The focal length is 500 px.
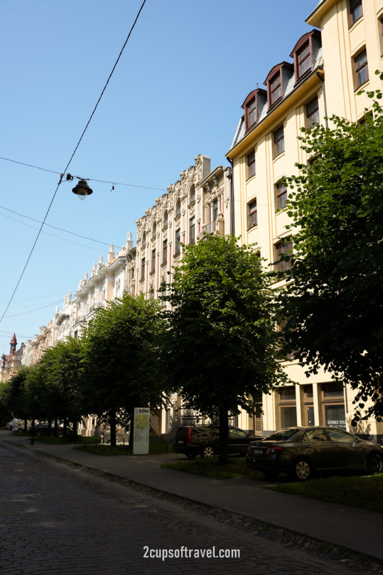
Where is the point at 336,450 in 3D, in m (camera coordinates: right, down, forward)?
(4.11, 4.59, 14.21)

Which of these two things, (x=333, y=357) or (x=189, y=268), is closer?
(x=333, y=357)

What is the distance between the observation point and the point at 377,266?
9.54m

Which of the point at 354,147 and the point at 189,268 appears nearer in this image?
the point at 354,147

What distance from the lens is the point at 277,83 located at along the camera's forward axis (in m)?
27.1

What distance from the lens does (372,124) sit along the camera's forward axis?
1134 centimetres

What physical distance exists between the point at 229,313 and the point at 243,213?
13008 millimetres

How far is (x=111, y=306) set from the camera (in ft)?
94.8

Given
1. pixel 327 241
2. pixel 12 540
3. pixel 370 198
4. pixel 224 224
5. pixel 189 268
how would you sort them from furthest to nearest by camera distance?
pixel 224 224, pixel 189 268, pixel 327 241, pixel 370 198, pixel 12 540

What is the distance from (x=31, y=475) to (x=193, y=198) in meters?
23.7

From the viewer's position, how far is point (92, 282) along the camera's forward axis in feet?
196

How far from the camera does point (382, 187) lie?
980 centimetres

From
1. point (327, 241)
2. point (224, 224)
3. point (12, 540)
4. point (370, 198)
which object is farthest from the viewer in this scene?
point (224, 224)

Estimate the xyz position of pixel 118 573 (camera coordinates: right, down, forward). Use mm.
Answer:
(-818, 3200, 5637)

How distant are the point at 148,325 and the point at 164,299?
32.7 ft

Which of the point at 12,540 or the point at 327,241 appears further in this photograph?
the point at 327,241

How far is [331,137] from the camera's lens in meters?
12.3

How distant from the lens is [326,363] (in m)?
11.7

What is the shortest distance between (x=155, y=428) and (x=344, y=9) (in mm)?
28469

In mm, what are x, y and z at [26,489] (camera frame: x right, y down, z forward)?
(-4166, 5091, 12648)

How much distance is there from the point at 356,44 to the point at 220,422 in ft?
54.3

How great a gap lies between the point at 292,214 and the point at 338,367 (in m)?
3.84

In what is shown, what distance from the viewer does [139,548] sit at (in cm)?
675
